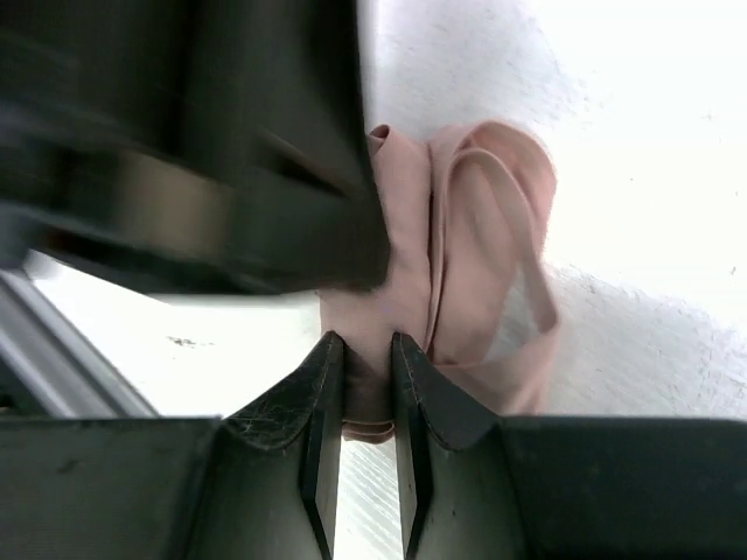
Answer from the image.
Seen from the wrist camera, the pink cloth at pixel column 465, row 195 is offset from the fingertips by 3.1 centimeters to the right.
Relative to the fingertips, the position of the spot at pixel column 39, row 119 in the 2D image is higher.
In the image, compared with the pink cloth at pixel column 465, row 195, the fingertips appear lower.
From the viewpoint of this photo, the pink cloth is 13.8 centimeters away.
